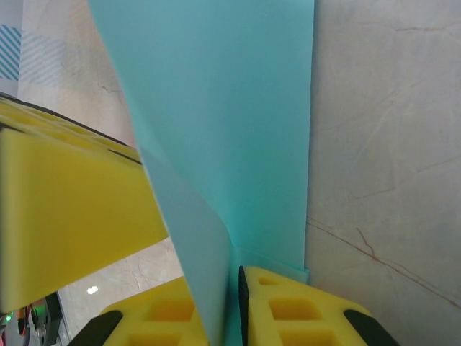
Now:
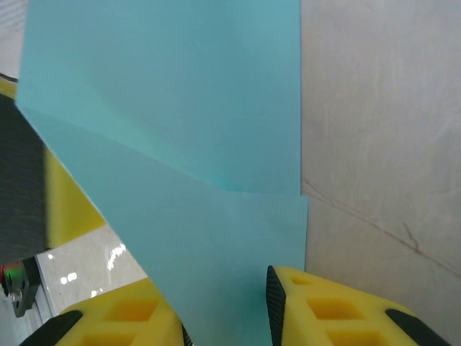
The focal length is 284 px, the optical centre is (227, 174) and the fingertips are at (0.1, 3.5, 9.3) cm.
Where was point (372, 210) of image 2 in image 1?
[326, 217]
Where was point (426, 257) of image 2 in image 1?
[383, 264]
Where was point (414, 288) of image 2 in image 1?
[377, 299]
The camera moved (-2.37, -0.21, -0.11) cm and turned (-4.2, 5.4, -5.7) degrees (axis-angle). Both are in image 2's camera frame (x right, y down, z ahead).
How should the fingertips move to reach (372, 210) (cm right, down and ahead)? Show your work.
Match in image 1: (326, 217)
Lens distortion: small
Without the rotation = (326, 217) rotated by (4.2, -5.4, 5.7) degrees = (293, 203)
Disparity in x = 293 - 372 = -79 px
Pixels from centre = 293 - 227 = 66 px
Depth = (focal length · move right - pixels from centre · move ahead) / disparity = (284 · (-2.37) - 66 · (-0.11)) / (-79) = (-673.08 - (-7.26)) / (-79) = -665.82 / (-79) = 8.4 cm
Right of the camera = (x - centre x) · depth / focal length = (372 - 227) · 8.4 / 284 = 4.3 cm
Down from the camera = (y - centre y) · depth / focal length = (210 - 174) · 8.4 / 284 = 1.1 cm
From the fingertips = (right, down, depth) - fingertips = (4.3, 1.1, 8.4) - (0.1, 3.5, 9.3) = (4.2, -2.4, -0.9) cm
Between the fingers? no
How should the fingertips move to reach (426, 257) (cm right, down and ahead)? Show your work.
Match in image 1: (383, 264)
Lens distortion: small
Without the rotation = (383, 264) rotated by (4.2, -5.4, 5.7) degrees = (339, 251)
Disparity in x = 339 - 426 = -87 px
Pixels from centre = 339 - 227 = 112 px
Depth = (focal length · move right - pixels from centre · move ahead) / disparity = (284 · (-2.37) - 112 · (-0.11)) / (-87) = (-673.08 - (-12.32)) / (-87) = -660.76 / (-87) = 7.6 cm
Right of the camera = (x - centre x) · depth / focal length = (426 - 227) · 7.6 / 284 = 5.3 cm
Down from the camera = (y - centre y) · depth / focal length = (257 - 174) · 7.6 / 284 = 2.2 cm
From the fingertips = (right, down, depth) - fingertips = (5.3, 2.2, 7.6) - (0.1, 3.5, 9.3) = (5.2, -1.3, -1.7) cm
Between the fingers? no
